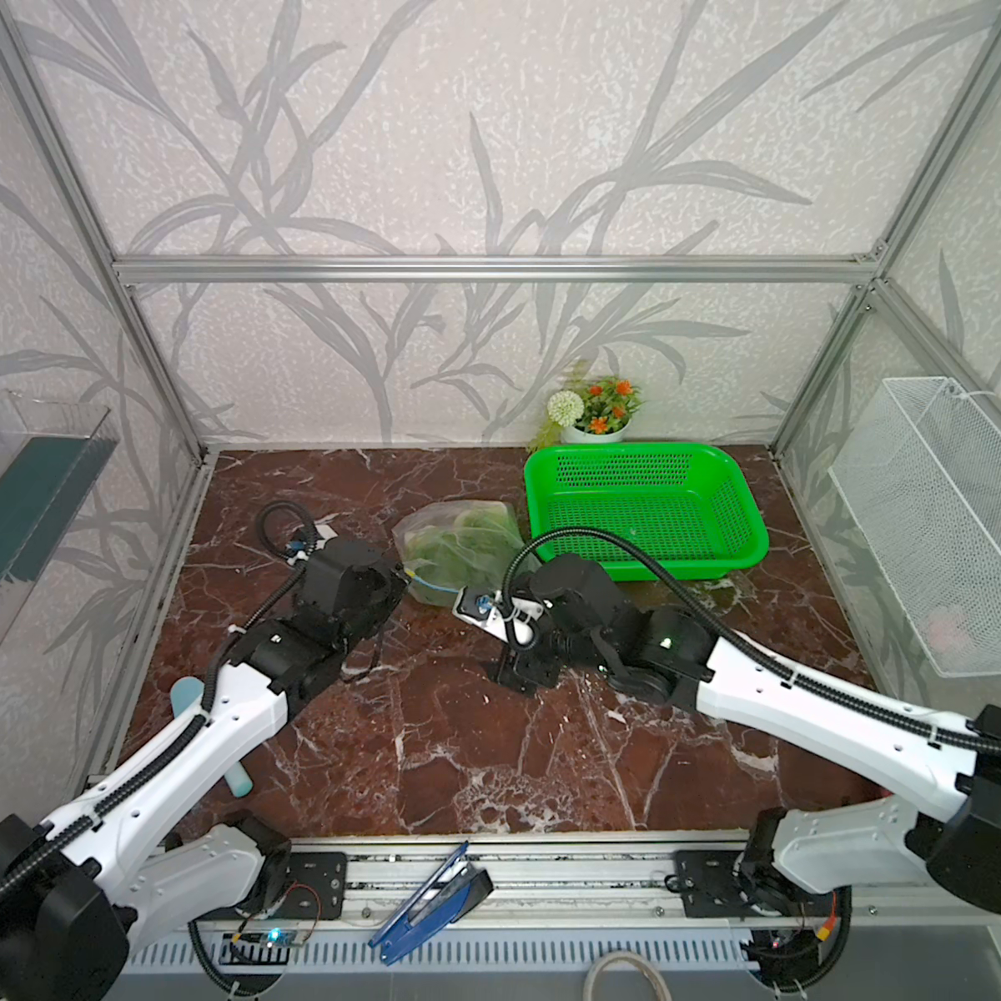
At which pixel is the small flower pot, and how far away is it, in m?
(570, 434), 1.105 m
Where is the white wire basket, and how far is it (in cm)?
(992, 569), 63.7 cm
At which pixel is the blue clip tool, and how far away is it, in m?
(460, 881), 0.733 m
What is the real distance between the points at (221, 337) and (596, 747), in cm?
90.3
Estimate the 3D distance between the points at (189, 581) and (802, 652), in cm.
99.7
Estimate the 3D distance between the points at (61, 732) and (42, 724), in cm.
4.6
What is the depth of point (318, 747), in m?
0.86
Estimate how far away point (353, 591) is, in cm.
58.2
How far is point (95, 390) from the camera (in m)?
0.96
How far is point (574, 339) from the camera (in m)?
1.10
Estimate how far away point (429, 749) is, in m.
0.86
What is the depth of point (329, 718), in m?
0.89
